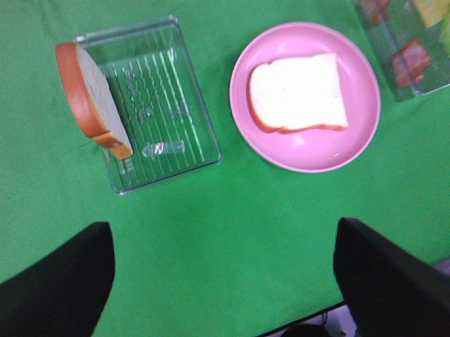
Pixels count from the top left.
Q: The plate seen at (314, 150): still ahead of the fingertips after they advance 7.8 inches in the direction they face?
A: yes
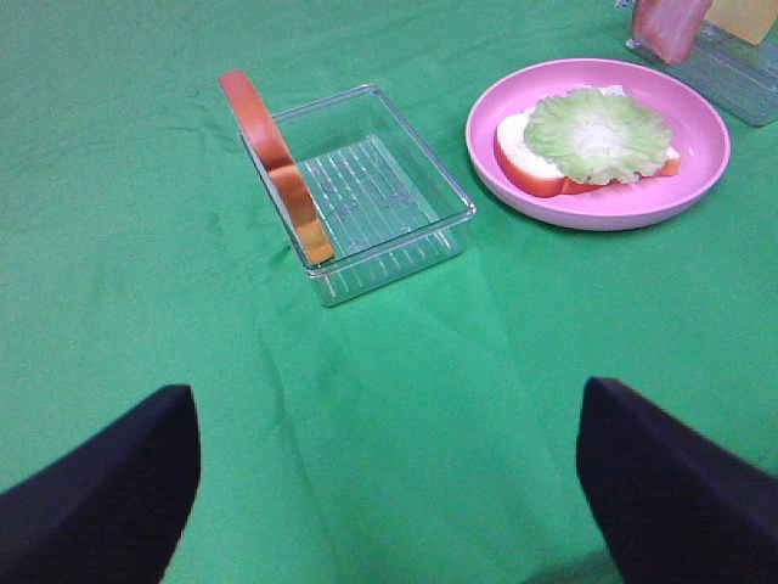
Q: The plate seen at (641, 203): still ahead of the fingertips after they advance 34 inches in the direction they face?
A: no
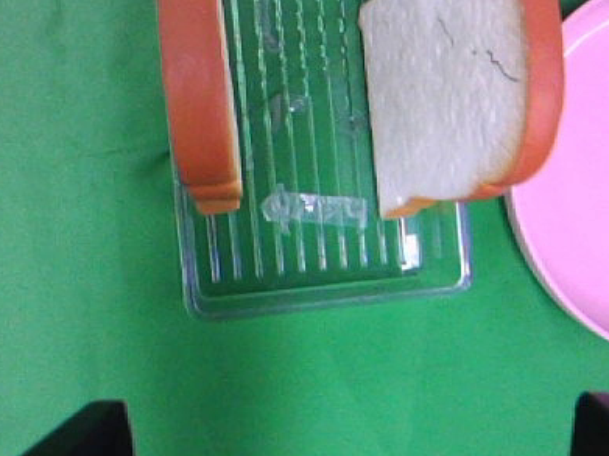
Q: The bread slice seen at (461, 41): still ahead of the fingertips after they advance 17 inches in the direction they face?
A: no
